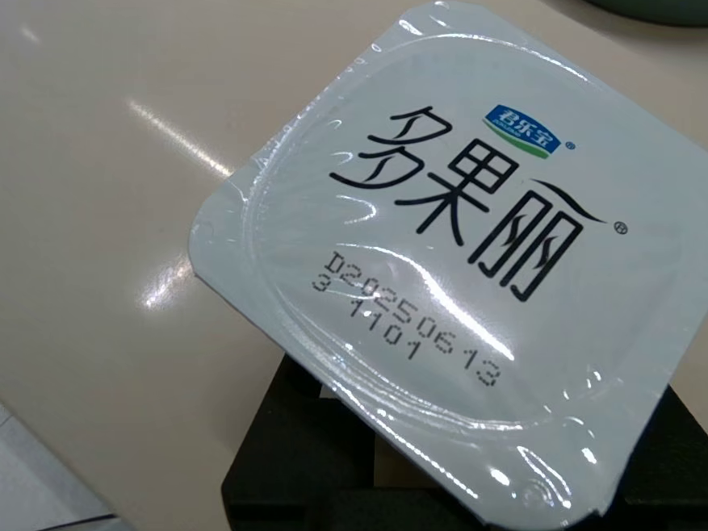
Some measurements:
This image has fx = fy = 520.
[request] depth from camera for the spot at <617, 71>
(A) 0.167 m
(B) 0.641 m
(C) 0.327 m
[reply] A
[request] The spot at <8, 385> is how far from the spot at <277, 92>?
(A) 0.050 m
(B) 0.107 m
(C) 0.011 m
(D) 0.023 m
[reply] B
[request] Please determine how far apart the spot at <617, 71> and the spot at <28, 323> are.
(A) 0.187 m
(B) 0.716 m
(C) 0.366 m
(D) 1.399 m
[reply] A
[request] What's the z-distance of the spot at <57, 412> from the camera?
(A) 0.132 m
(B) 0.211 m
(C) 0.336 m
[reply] A
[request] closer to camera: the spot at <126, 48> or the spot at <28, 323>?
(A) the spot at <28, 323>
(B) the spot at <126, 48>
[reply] A
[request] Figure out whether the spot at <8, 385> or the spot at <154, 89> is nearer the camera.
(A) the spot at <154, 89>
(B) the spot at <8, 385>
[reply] B
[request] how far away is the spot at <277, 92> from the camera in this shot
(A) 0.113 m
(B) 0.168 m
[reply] B
